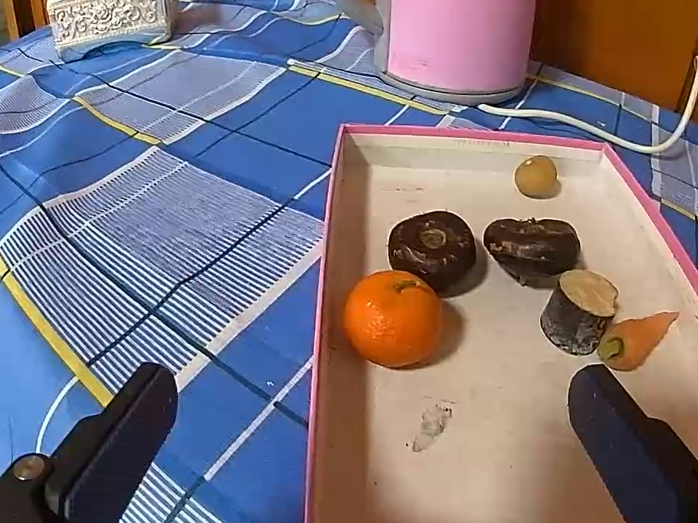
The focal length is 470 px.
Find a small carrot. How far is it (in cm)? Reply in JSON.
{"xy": [637, 341], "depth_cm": 18.2}
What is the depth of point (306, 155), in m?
0.327
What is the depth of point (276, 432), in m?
0.167
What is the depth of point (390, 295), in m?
0.180
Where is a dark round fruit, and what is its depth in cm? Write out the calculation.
Position in the image: (434, 247)
Edges: (395, 225), (473, 268)
Size in pixels = √((473 - 395)² + (268 - 225)²) = 89 px
Real size ≈ 4.3 cm
Depth = focal length · real size / size in pixels = 470 · 4.3 / 89 = 22.7 cm
